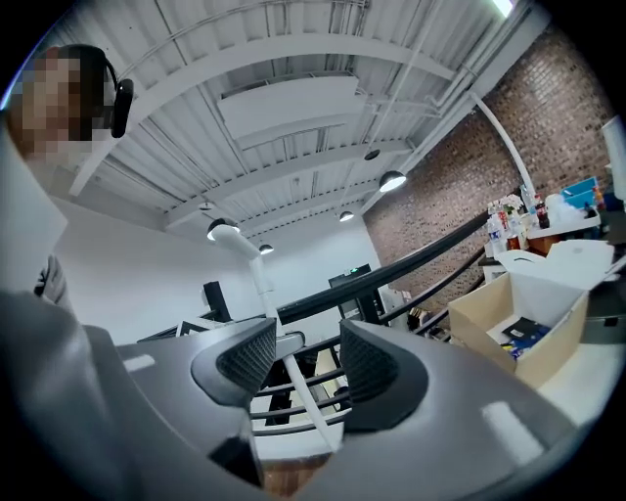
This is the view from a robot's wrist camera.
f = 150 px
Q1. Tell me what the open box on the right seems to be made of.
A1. It seems to be made of cardboard.

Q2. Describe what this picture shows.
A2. A fisheye view past a gripper's two dark, ridged fingers shows a room with a white beamed ceiling, hanging lamps, a brick wall, an open box and a cluttered surface on the right, and a person wearing headphones on the left.

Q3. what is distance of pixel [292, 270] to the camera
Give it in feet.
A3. Pixel [292, 270] sits about 18.9 feet away.

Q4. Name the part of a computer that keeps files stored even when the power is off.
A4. The hard drive or SSD.

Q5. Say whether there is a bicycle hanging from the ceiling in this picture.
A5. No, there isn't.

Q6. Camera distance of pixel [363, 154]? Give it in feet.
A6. Around 8.3 feet.

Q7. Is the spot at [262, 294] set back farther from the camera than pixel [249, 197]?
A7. no

